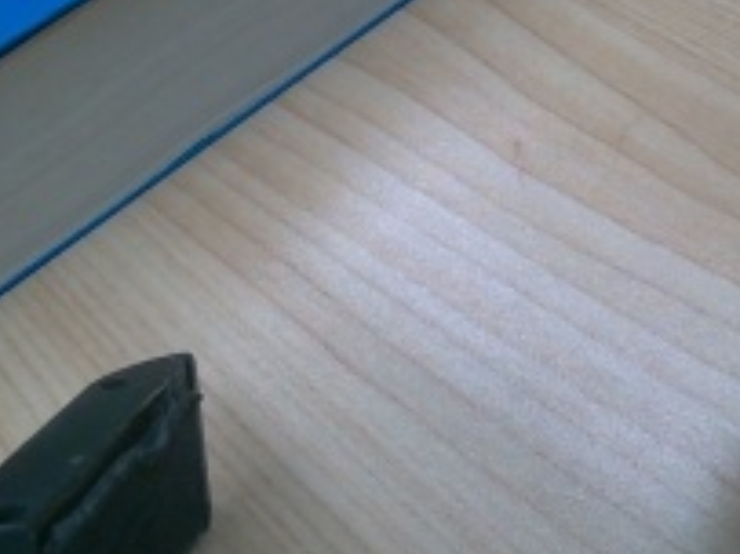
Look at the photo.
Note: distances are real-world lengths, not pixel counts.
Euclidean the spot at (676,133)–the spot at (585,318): 4.1 centimeters
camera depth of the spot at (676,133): 13.3 centimeters
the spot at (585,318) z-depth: 11.4 centimeters
